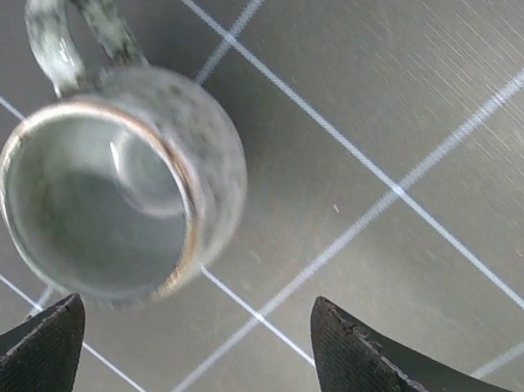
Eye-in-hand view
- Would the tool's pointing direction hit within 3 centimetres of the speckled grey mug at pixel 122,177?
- no
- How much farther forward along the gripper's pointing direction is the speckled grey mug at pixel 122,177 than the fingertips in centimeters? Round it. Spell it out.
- twelve centimetres
